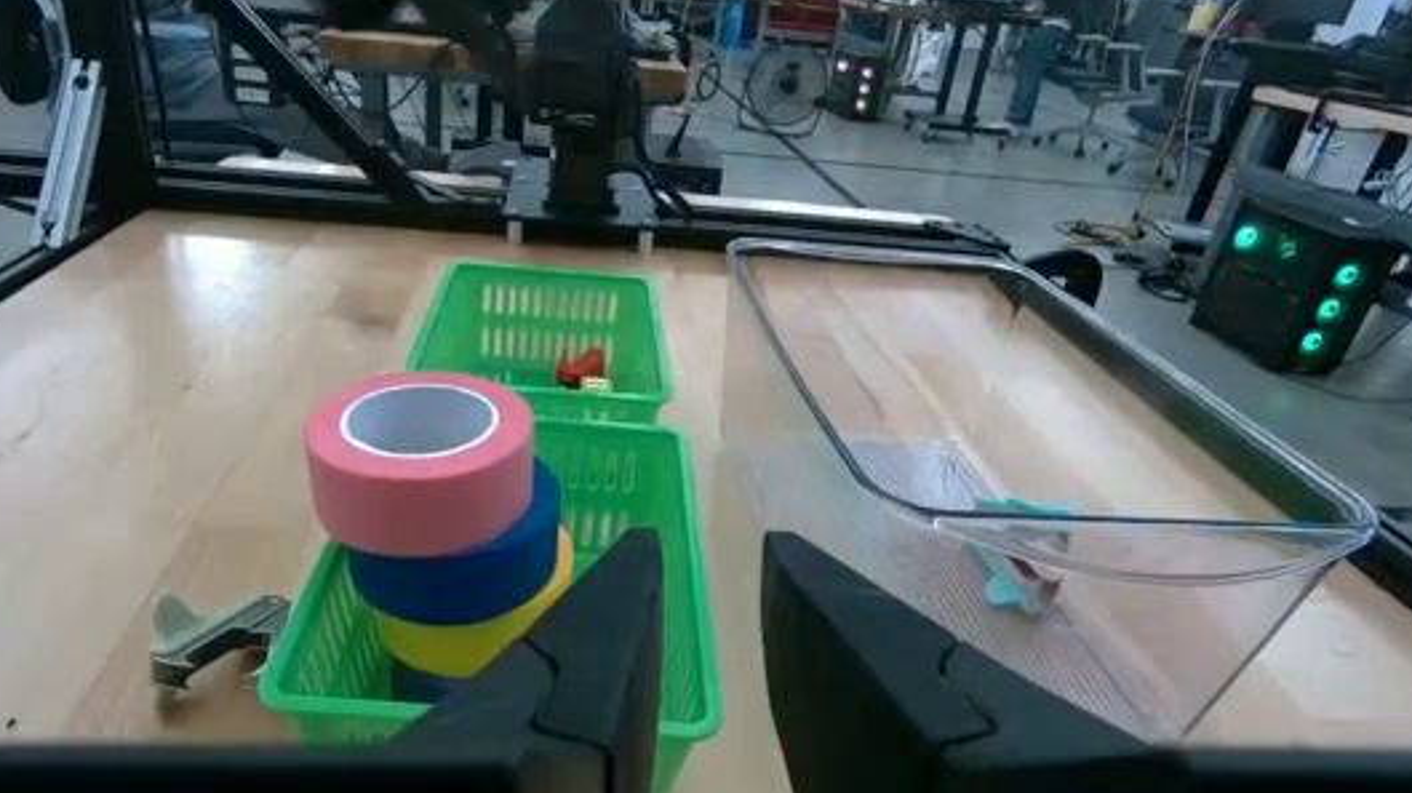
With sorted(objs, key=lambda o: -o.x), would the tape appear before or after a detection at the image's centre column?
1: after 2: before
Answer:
1
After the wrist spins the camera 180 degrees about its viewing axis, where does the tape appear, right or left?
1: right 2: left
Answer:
1
